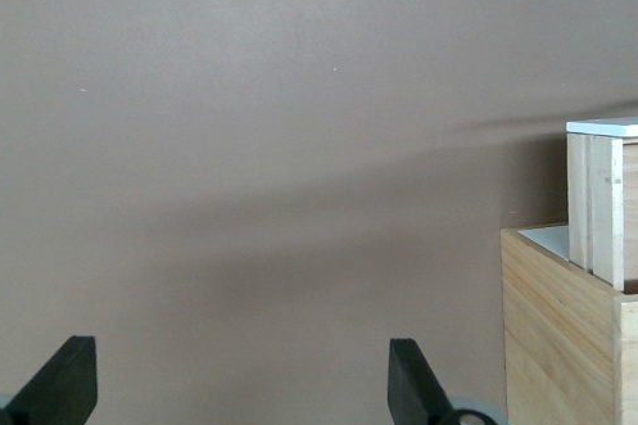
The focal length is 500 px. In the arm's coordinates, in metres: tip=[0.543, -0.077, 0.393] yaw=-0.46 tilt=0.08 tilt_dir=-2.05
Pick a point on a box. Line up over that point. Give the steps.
Box: pixel (593, 348)
Going straight down, the gripper lands at: (267, 155)
Offset right in the picture: about 0.277 m
Offset up in the picture: about -0.145 m
Picture right, in the arm's axes = (cos(yaw), sin(yaw)) = (cos(-0.46), sin(-0.46)) = (0.896, -0.444)
Picture up, in the arm's axes = (-sin(yaw), cos(yaw)) = (0.444, 0.896)
Move = offset right * picture right + offset up * picture up = 0.277 * (0.896, -0.444) + (-0.145) * (0.444, 0.896) = (0.184, -0.253) m
New position = tip + move = (0.543, -0.077) + (0.184, -0.253) = (0.727, -0.330) m
Length of the move = sqrt(0.184^2 + (-0.253)^2) = 0.313 m
Lined up already (within 0.02 m)? 0.313 >= 0.02, so no
